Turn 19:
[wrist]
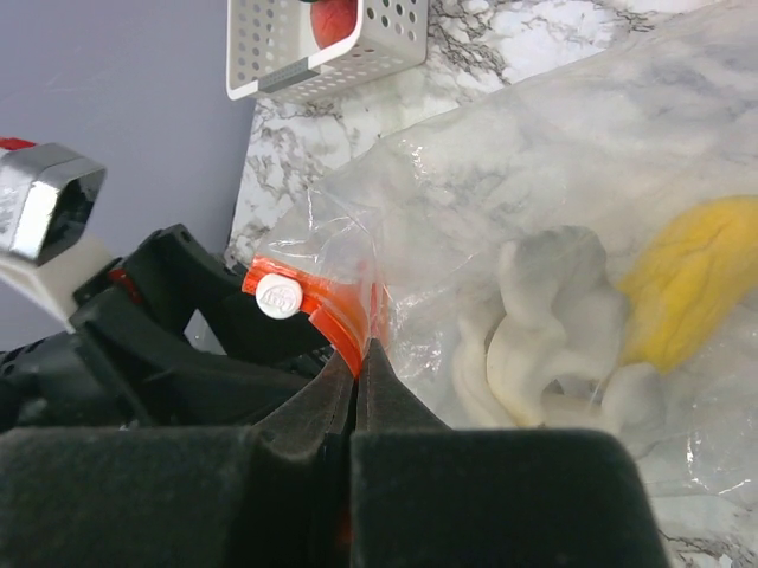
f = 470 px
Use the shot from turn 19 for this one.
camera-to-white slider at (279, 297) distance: 152 millimetres
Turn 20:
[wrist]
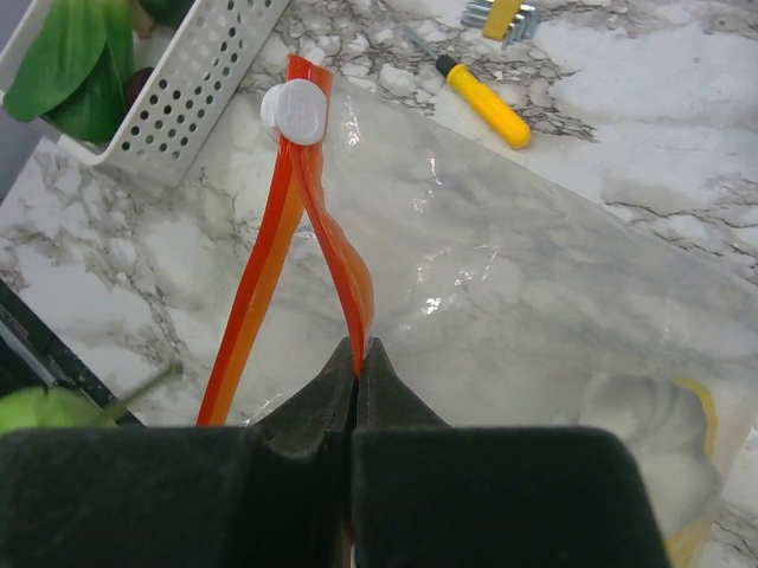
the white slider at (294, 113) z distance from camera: 112 millimetres
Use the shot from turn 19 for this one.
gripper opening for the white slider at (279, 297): 15 millimetres
